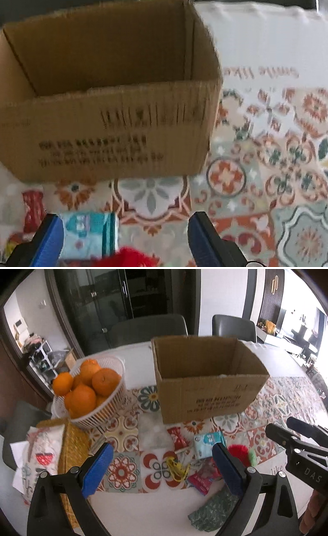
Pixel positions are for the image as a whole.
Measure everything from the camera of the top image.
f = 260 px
For this image, determine the depth of the dining table near [311, 49].
=> approximately 46.0 centimetres
Please verify whether the lens is less than 59 centimetres from the spot at [150, 172]. Write 1 for yes and 0 for no.
=> 1
Work out how far the light blue tissue pack near [89, 236] is from the camera's viewpoint.
=> approximately 23.8 centimetres
